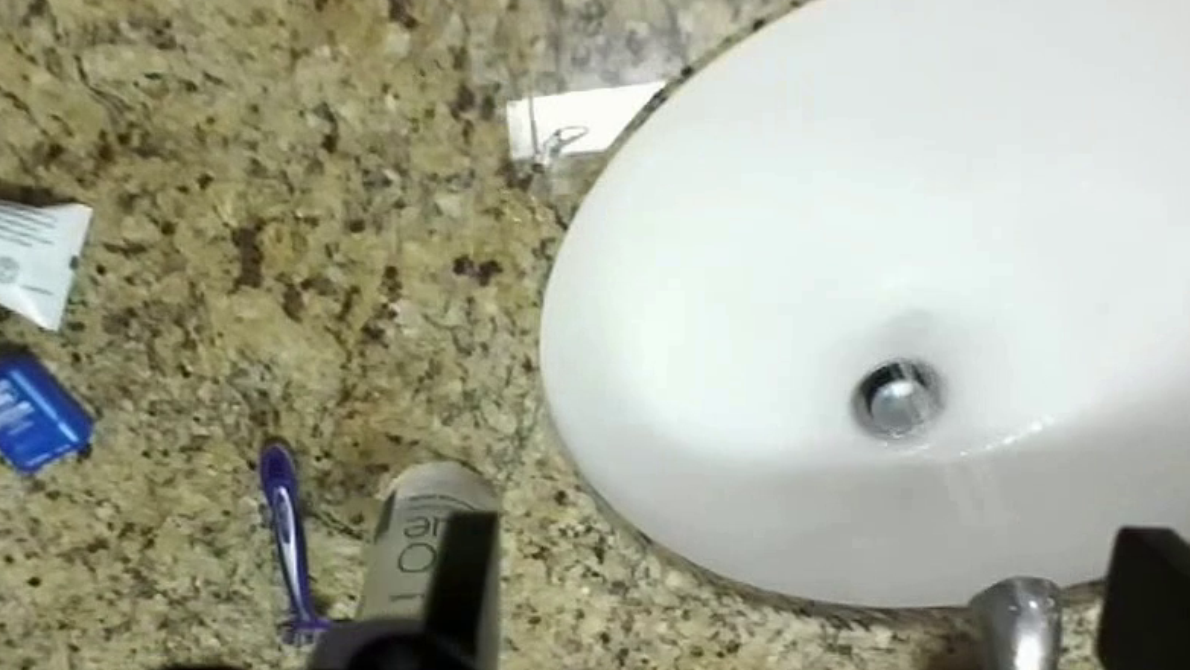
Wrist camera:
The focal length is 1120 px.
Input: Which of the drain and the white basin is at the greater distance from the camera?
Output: The drain.
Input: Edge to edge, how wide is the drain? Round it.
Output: Approx. 4 centimetres.
